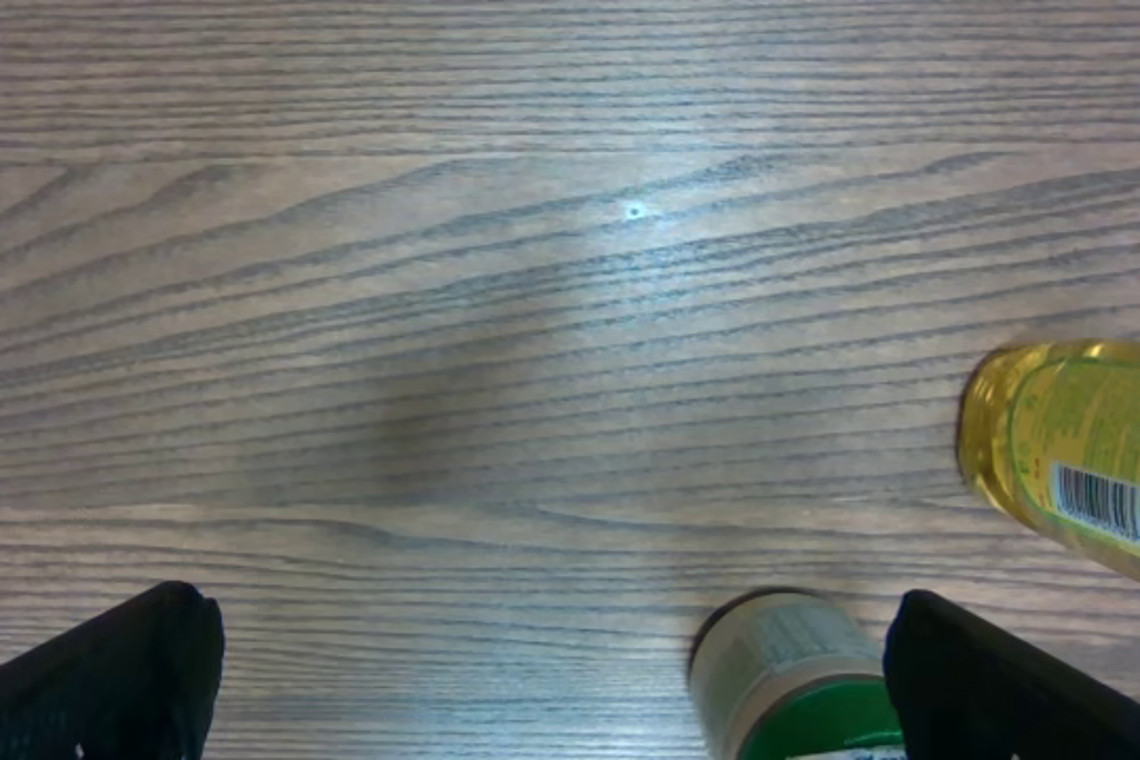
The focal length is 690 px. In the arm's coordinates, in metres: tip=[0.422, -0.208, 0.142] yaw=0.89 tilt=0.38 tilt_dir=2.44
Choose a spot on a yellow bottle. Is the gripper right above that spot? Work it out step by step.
Yellow bottle: at (1086, 431)
Where the gripper would land: (536, 444)
Gap right in the picture ≈ 0.150 m
Gap up in the picture ≈ 0.016 m
Picture right, in the arm's axes = (cos(yaw), sin(yaw)) = (cos(0.89), sin(0.89)) = (0.629, 0.777)
Picture up, in the arm's axes = (-sin(yaw), cos(yaw)) = (-0.777, 0.629)
Move = gap right · picture right + gap up · picture up = 0.150 · (0.629, 0.777) + 0.016 · (-0.777, 0.629) = (0.082, 0.127) m
Target = tip + move = (0.422, -0.208) + (0.082, 0.127) = (0.504, -0.081) m
Distance to move = √(0.082² + 0.127²) = 0.151 m
Lined up (within 0.02 m)? 0.151 ≥ 0.02, so no
